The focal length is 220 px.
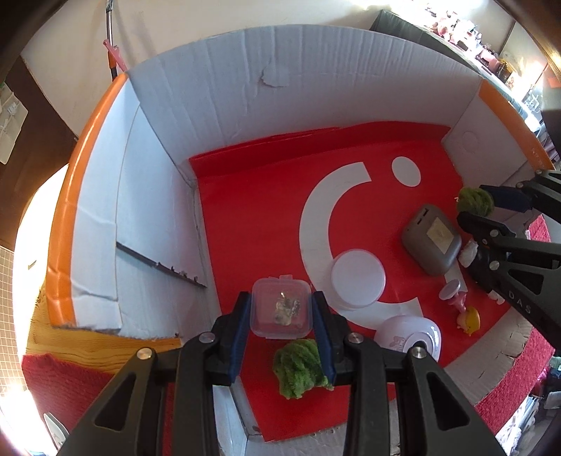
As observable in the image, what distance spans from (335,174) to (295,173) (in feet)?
0.121

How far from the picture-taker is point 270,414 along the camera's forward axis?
128mm

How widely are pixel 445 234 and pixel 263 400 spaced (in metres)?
0.203

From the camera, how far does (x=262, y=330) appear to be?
0.109m

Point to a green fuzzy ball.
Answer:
[299,367]

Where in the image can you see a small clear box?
(280,307)

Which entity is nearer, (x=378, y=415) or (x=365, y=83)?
(x=378, y=415)

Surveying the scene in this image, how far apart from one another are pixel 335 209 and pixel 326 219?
0.040 ft

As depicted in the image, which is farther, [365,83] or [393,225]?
[393,225]

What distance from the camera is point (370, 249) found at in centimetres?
16.6

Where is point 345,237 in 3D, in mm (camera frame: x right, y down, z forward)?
(52, -3, 168)

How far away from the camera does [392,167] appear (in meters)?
0.187

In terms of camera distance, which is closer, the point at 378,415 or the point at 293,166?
the point at 378,415

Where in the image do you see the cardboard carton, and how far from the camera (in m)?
(315, 81), 0.111 m

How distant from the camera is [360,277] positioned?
0.503 ft

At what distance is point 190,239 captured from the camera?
0.168 meters

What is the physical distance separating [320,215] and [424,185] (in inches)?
4.77

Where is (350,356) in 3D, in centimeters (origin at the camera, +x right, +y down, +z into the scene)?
(2.6, 4.2, 6.9)

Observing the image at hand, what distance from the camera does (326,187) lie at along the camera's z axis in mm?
181

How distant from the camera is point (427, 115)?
147mm
